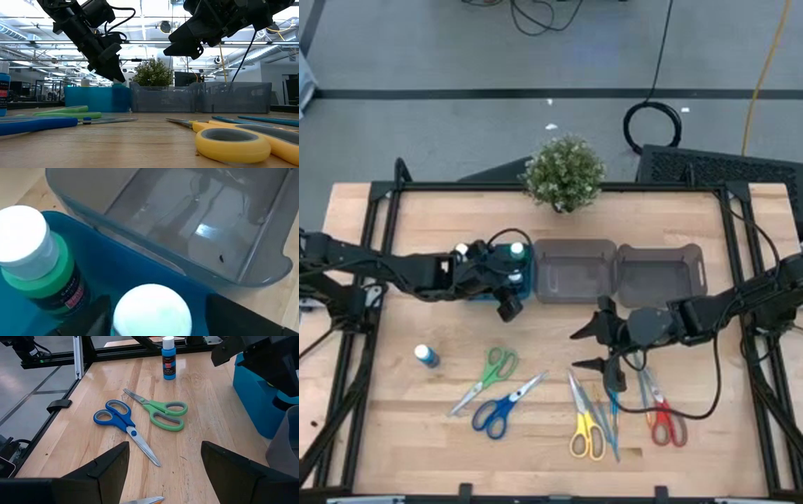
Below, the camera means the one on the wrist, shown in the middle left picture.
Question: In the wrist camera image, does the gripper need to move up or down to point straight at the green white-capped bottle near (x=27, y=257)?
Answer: Up

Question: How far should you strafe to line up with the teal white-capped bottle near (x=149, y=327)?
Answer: Left 0.4 cm

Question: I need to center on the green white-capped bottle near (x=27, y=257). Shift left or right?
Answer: Left

